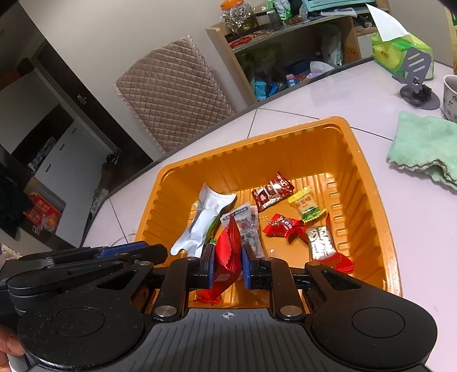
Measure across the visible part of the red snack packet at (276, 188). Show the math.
Physical size ≈ 5.1 cm
Edge pixels: (256, 203), (288, 180)
Apparent size = √((288 − 256)² + (203 − 180)²) = 39 px
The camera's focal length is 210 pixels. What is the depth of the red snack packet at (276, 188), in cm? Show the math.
Distance = focal length × physical size ÷ apparent size = 210 × 5.1 ÷ 39 = 27.5 cm
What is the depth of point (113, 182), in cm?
240.1
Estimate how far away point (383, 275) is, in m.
0.115
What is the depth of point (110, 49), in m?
0.829
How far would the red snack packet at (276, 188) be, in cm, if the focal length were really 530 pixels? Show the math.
Distance = focal length × physical size ÷ apparent size = 530 × 5.1 ÷ 39 = 69.3 cm
